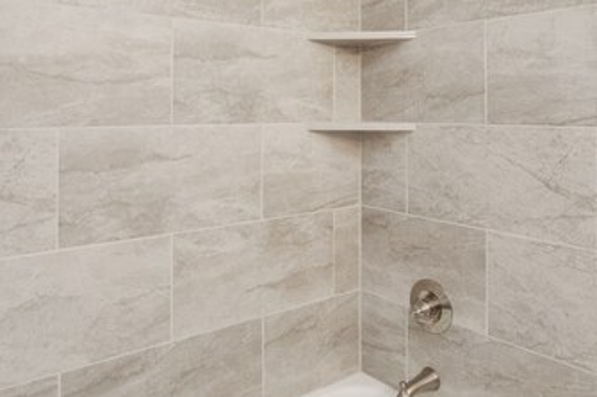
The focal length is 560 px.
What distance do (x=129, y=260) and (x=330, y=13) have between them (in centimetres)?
94

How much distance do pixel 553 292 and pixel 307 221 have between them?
0.69 meters

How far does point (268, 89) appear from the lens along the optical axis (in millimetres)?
1556

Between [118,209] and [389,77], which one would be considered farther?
[389,77]

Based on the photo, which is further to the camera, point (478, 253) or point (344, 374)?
point (344, 374)

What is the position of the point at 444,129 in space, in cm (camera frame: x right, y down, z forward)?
(40, -19, 151)

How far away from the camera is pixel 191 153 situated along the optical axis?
142cm

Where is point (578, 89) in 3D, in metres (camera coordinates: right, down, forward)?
(0.62, -0.24, 1.23)

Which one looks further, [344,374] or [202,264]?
[344,374]

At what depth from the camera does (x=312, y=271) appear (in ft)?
5.62

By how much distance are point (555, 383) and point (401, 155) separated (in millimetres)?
703

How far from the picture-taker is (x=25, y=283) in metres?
1.21

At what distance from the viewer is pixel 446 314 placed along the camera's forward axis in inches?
60.7

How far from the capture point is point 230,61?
1470 mm

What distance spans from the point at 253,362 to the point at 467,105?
915 mm

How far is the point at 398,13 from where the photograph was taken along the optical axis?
162cm

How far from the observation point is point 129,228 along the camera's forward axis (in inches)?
52.5

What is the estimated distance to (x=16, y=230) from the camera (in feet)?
3.89

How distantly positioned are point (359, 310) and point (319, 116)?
646 millimetres

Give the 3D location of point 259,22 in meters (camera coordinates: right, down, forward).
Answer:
(-0.11, -0.49, 1.52)

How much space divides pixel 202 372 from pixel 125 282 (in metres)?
0.34
